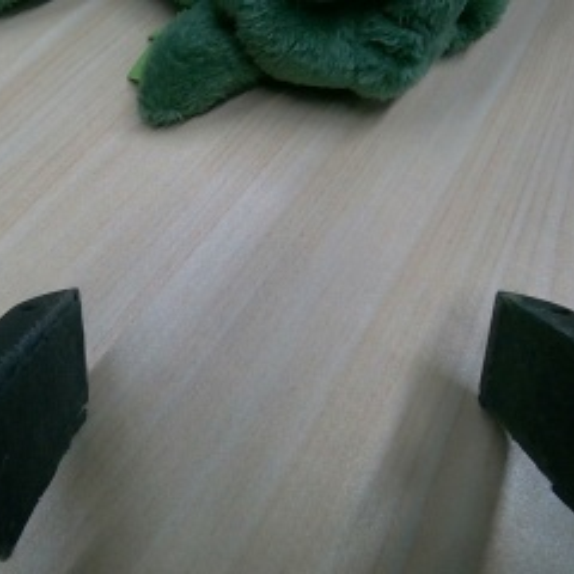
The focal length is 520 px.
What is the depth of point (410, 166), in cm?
13.1
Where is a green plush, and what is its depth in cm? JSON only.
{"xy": [359, 46], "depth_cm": 12.5}
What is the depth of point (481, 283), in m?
0.12
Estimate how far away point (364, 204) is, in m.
0.13
